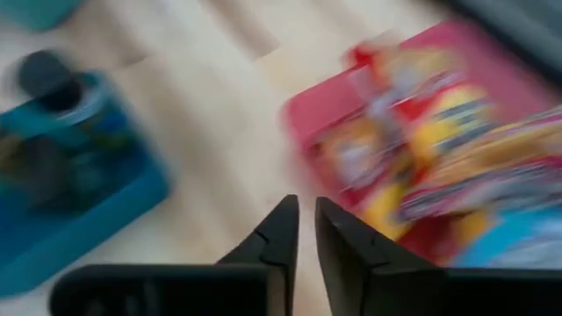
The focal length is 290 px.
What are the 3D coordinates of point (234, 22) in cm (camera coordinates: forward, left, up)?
(35.5, 5.8, 17.0)

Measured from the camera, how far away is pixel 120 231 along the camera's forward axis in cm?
26.5

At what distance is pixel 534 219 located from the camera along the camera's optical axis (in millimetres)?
154

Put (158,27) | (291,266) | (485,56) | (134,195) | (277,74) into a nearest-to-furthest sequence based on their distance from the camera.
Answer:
1. (291,266)
2. (134,195)
3. (485,56)
4. (277,74)
5. (158,27)

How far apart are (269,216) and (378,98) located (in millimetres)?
161

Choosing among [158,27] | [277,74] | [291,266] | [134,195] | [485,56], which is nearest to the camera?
[291,266]

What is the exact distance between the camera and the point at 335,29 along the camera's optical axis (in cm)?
34.4

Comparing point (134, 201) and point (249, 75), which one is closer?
point (134, 201)

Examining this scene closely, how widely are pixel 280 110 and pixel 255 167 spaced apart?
0.227 feet

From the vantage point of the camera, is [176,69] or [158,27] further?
[158,27]

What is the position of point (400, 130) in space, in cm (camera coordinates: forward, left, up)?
(20.8, -8.7, 2.1)

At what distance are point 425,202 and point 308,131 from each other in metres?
0.105

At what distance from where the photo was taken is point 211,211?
26.9 cm

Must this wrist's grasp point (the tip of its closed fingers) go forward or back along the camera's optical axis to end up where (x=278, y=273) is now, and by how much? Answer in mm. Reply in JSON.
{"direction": "back", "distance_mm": 64}

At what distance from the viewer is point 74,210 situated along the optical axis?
0.690ft

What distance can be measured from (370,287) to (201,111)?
0.931ft

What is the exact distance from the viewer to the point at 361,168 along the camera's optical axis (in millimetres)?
223

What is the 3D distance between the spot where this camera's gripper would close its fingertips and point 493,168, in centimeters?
12.5

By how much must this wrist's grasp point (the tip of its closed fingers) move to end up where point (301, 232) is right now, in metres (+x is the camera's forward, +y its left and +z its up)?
(0.149, -0.008, -0.047)

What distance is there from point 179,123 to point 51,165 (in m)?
0.126

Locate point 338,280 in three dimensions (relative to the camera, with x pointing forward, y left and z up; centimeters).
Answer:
(7.7, -1.5, -3.3)

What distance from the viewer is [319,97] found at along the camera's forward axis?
24.2cm

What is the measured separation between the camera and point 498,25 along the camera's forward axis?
317 millimetres

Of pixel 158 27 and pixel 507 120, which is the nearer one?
pixel 507 120

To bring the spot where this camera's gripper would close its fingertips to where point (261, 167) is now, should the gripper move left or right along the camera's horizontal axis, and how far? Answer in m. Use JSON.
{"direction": "left", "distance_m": 0.030}

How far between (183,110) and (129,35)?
0.452 ft

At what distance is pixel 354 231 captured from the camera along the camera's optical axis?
7.5 cm
